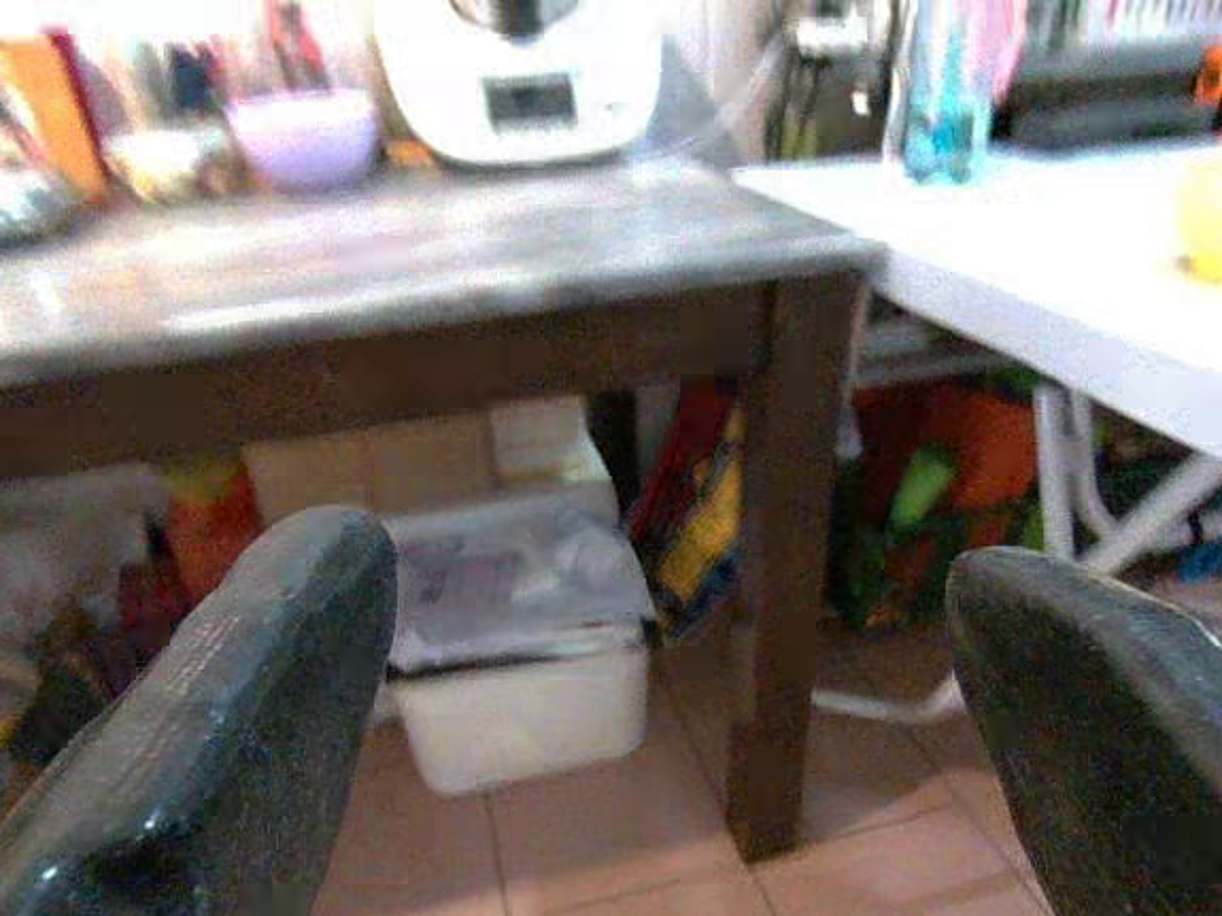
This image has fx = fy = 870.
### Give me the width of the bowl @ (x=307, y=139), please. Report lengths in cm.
12.5

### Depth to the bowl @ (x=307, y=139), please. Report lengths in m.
0.801

